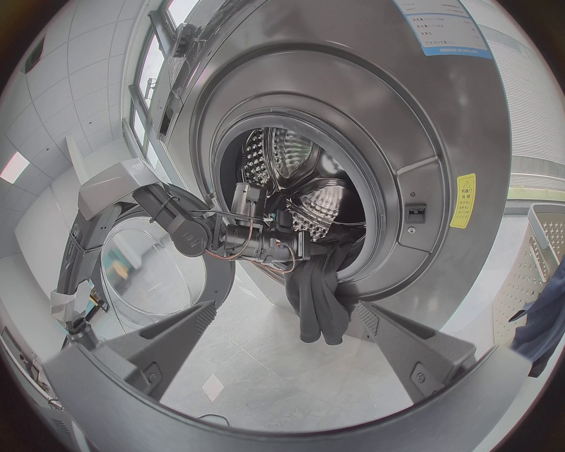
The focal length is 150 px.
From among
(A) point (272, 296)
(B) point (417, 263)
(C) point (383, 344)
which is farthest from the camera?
(A) point (272, 296)

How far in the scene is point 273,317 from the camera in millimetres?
512

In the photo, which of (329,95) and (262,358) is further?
(262,358)

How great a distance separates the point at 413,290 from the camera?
0.540ft

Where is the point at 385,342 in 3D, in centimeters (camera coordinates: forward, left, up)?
(6.0, -5.5, -6.3)

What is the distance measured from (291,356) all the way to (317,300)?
25.8 cm

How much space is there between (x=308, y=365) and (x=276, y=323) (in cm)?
18.7

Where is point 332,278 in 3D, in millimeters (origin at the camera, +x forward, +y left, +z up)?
(266, -90, -97)

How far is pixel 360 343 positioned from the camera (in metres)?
0.339

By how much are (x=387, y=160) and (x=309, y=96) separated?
0.095 metres

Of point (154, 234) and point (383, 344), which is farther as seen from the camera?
point (154, 234)

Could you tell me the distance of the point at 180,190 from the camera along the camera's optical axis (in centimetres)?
31.5

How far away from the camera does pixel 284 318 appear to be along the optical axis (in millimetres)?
497

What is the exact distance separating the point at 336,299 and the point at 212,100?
1.341 feet

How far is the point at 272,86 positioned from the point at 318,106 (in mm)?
56

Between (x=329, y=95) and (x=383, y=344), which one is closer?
(x=383, y=344)

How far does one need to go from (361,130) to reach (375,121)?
0.015 meters

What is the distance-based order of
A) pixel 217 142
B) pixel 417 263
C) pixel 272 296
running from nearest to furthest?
pixel 417 263 → pixel 217 142 → pixel 272 296

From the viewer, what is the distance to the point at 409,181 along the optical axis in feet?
0.373

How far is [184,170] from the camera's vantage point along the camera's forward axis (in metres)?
0.325

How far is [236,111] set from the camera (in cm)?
16.9

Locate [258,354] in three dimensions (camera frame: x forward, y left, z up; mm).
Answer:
(399, 80, -416)

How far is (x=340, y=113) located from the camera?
11.5cm
